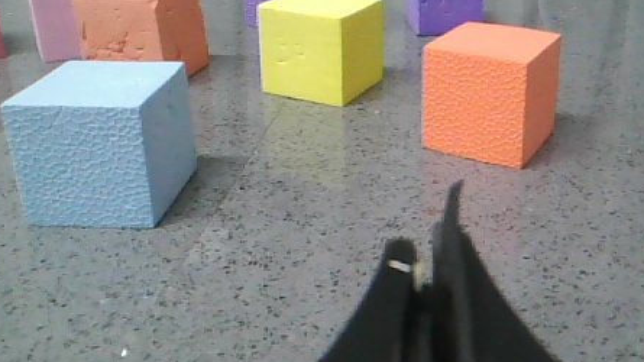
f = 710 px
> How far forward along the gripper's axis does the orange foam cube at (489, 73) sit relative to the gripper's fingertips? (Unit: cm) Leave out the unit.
24.9
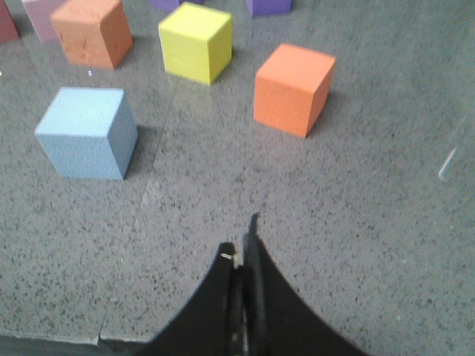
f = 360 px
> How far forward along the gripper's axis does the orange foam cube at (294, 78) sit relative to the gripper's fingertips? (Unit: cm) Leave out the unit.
25.0
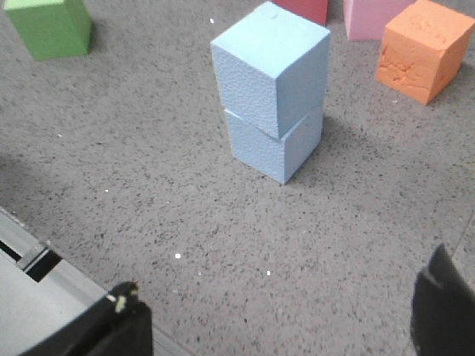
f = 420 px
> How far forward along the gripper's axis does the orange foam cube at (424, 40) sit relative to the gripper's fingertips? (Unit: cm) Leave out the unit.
29.5
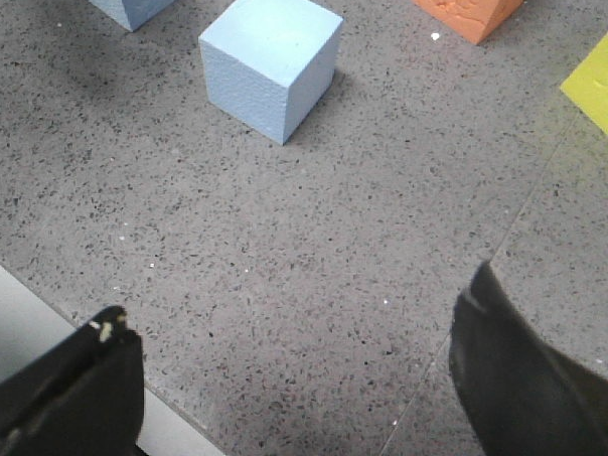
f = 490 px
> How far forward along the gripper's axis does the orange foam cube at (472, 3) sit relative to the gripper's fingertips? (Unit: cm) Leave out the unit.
26.3
